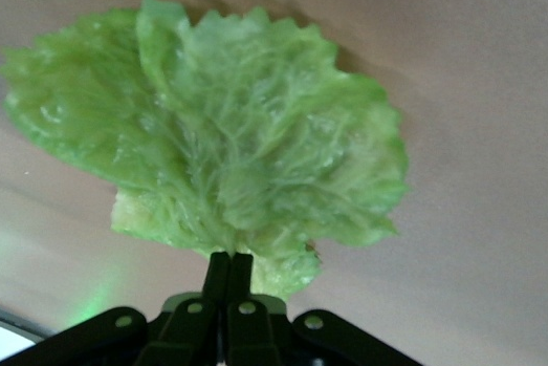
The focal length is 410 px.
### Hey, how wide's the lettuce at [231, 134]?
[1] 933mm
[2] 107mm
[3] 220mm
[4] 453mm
2

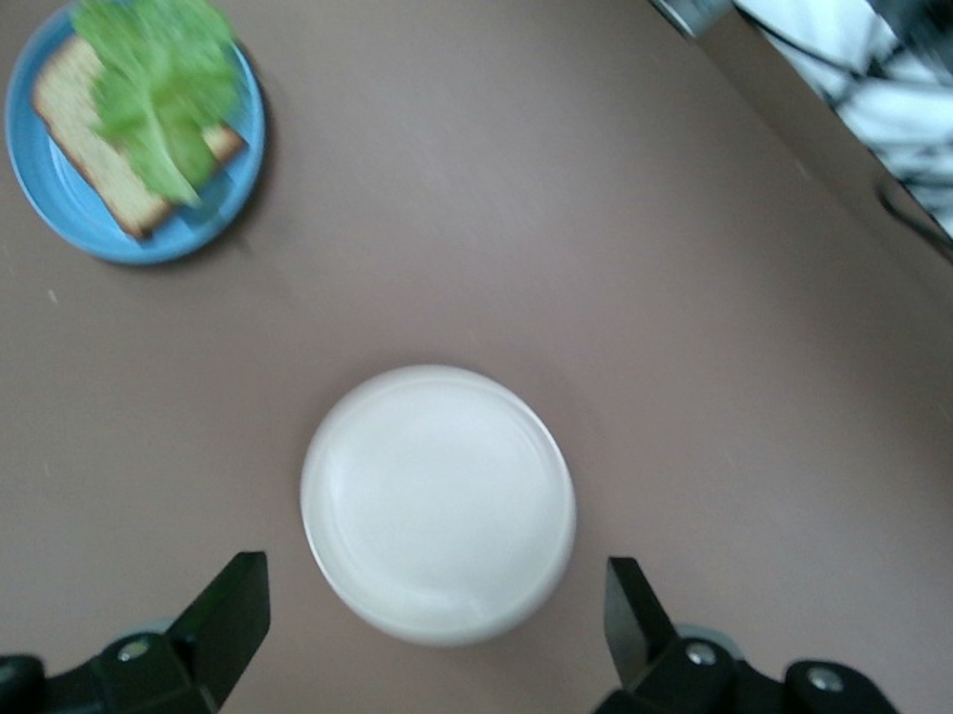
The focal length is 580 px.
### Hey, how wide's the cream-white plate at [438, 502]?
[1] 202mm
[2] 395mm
1

